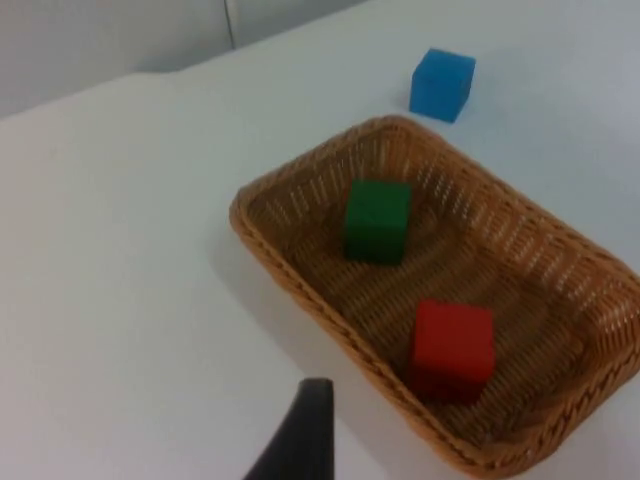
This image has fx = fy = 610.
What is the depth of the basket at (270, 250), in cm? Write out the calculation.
True size ≈ 29.3 cm
Edges: (325, 142), (587, 416)
Size in the image = √((587 − 325)² + (416 − 142)²) = 379 px
Depth = focal length × true size / size in the image = 610 × 29.3 / 379 = 47.2 cm
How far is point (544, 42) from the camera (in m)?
0.727
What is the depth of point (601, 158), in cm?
59.6
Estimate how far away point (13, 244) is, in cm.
55.4
